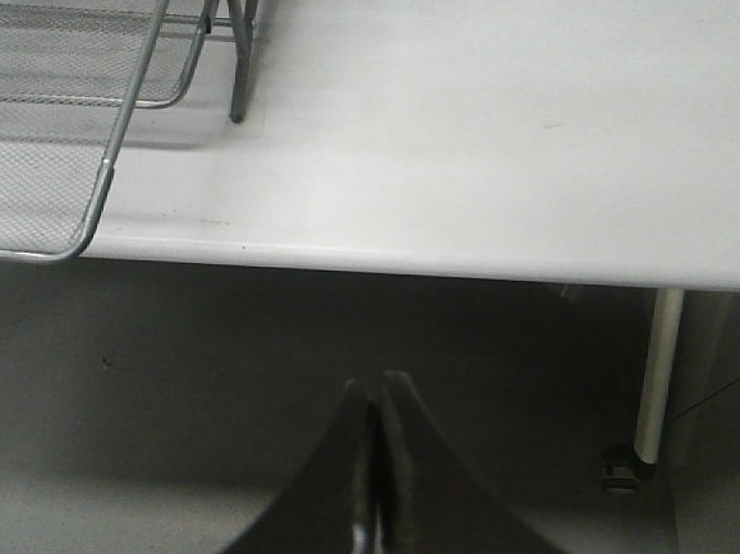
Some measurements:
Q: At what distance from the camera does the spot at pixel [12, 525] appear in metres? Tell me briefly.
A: Around 1.056 meters.
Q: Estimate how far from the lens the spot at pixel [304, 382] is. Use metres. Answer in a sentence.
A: I'd estimate 1.139 meters.
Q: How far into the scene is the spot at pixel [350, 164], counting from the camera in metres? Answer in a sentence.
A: That's 0.465 meters.
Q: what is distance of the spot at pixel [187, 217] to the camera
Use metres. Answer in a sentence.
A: It's 0.446 meters away.
